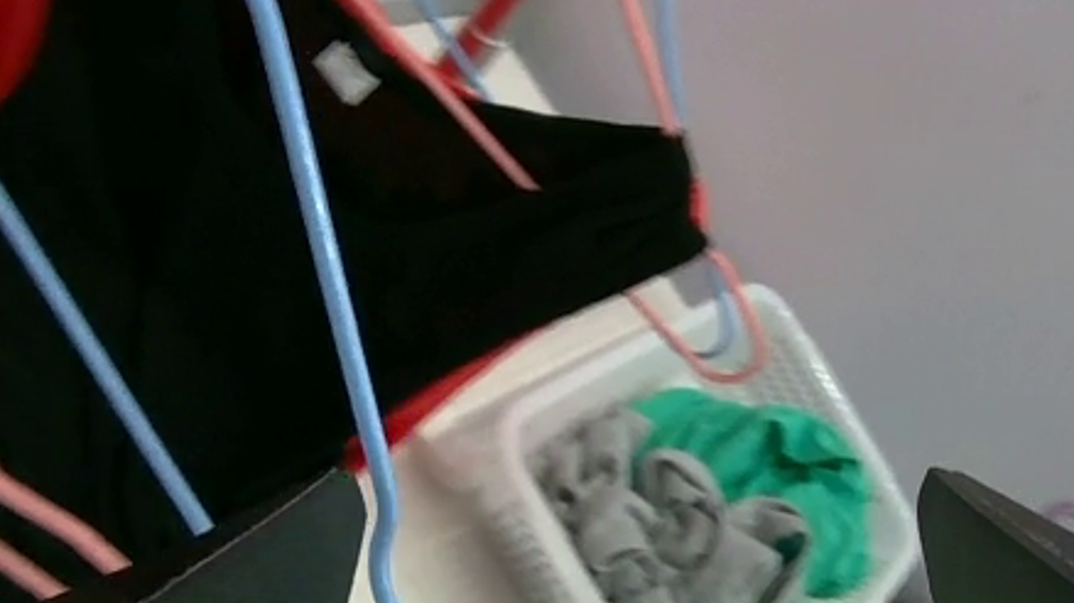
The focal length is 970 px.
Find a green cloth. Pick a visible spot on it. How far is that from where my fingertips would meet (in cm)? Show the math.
Where the fingertips would meet: at (636, 491), depth ~ 14.9 cm
Green cloth: at (780, 452), depth ~ 72.0 cm
Ahead = object depth - fingertip depth = 72.0 - 14.9 = 57.1 cm
Right of the fingertips ~ 10.1 cm
Down from the fingertips ~ 3.6 cm
Total distance = sqrt(ahead**2 + right**2 + down**2) = sqrt(57.1**2 + 10.1**2 + 3.6**2) = 58.1 cm
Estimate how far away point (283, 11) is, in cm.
37.2
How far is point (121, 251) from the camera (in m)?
0.447
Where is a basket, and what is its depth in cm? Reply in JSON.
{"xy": [638, 366], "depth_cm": 68.6}
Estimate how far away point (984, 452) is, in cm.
86.6
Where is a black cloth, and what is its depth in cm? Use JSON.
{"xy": [133, 145], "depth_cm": 41.5}
